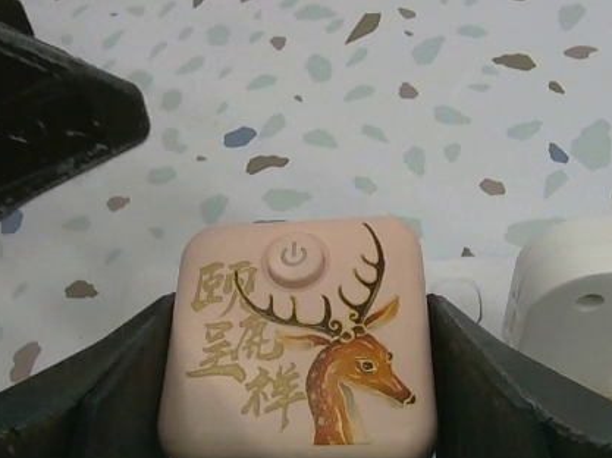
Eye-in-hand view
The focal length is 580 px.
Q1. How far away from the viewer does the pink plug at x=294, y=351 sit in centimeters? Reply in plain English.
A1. 12.5 cm, roughly.

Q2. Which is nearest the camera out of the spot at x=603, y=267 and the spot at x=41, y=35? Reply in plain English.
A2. Going with the spot at x=603, y=267.

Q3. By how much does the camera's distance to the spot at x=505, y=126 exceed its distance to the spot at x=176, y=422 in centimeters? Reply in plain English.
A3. 13.1 cm behind.

